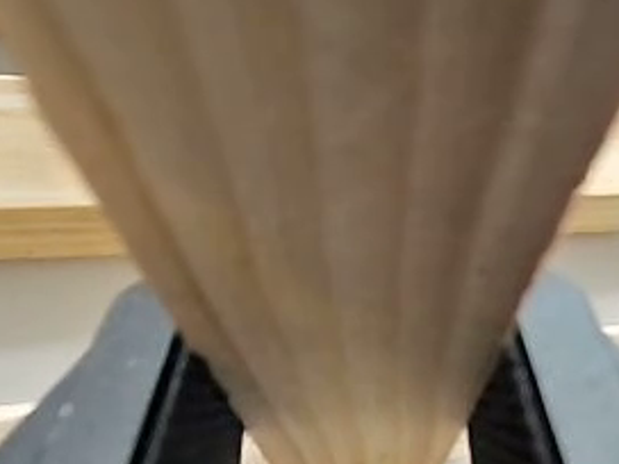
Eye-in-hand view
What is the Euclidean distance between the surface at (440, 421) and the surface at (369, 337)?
0.022 m.
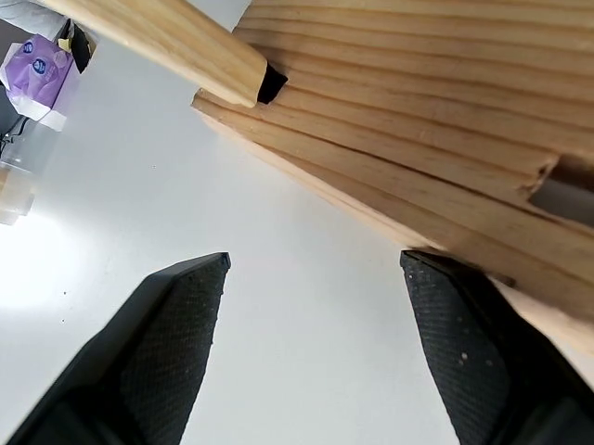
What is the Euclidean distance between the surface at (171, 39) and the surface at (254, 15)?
0.080 m.
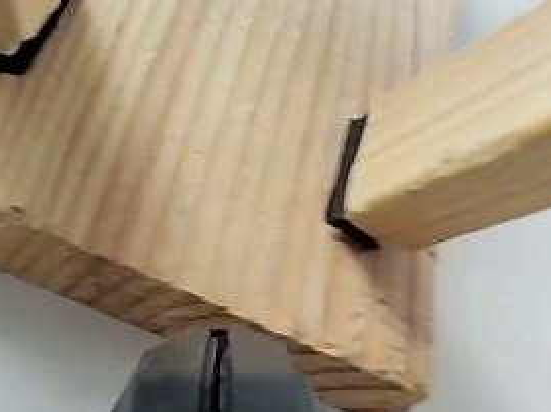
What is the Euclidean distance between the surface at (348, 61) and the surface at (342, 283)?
0.066 m.
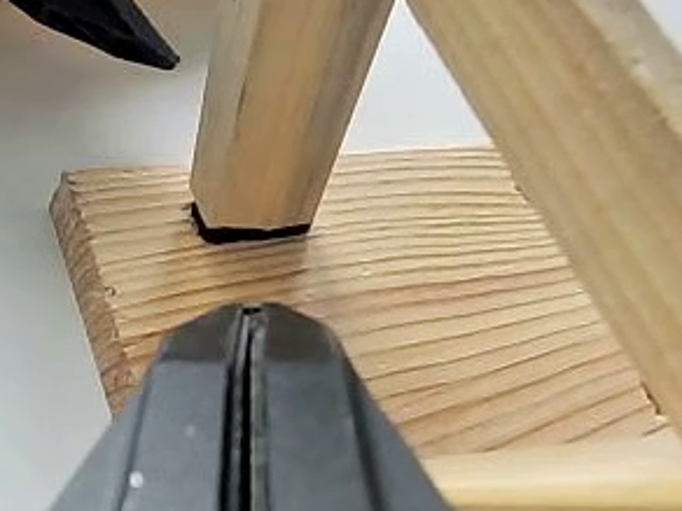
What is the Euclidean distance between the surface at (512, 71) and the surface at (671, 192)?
0.030 m.
